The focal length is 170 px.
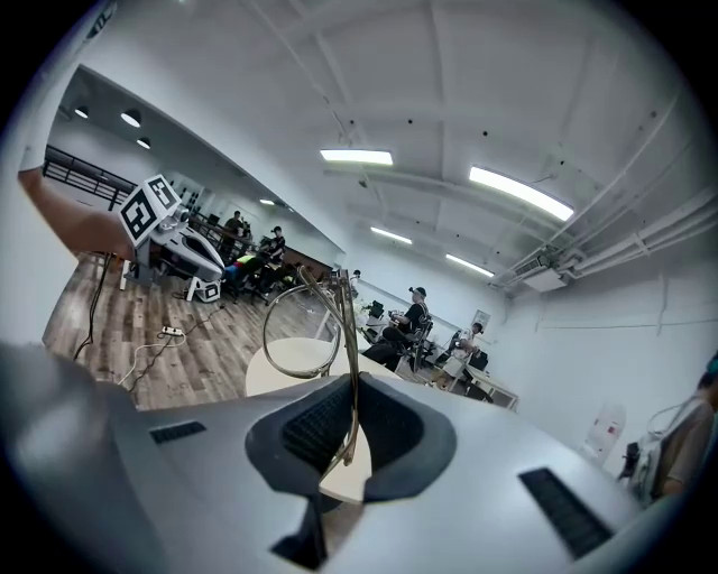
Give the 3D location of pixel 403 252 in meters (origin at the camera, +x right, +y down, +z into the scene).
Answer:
(1.364, -1.153, 5.038)

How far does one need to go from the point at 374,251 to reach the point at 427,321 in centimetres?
357.1

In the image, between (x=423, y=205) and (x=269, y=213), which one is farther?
(x=269, y=213)

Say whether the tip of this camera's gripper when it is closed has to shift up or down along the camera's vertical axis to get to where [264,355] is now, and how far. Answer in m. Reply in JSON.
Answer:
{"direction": "down", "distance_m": 0.222}

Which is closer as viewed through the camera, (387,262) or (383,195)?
(383,195)

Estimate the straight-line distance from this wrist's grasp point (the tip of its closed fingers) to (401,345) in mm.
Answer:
1325

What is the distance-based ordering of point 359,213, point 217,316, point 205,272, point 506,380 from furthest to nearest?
point 359,213 → point 506,380 → point 217,316 → point 205,272

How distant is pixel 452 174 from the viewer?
218.4cm

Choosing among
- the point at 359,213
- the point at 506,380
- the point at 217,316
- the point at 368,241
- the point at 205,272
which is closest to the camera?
the point at 205,272

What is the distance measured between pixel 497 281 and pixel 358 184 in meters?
4.334

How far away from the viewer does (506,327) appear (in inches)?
139.56

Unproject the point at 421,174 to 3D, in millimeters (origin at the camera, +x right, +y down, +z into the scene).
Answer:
(1094, -2039, 2533)

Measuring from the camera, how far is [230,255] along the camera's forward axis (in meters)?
3.393

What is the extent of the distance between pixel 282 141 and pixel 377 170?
6.272 ft

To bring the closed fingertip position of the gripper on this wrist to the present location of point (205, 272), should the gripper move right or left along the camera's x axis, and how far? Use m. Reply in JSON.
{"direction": "left", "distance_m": 0.237}

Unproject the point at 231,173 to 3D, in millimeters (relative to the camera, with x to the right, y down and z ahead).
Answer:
(-5548, -5120, 5469)

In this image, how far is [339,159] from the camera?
2139 millimetres

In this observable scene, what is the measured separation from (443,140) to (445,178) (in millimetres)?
737

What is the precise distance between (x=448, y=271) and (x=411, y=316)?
305.9 cm

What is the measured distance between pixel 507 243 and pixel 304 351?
13.165 ft

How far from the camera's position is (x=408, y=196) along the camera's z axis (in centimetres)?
321.8

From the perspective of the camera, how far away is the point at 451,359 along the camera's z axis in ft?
9.732

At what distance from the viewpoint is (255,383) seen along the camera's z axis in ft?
1.504

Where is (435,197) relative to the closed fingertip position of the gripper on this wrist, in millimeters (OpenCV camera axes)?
(1477, -1823, 2732)

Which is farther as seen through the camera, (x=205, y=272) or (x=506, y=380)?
(x=506, y=380)

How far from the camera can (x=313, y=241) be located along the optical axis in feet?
17.843

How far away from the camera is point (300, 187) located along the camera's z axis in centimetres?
342.9
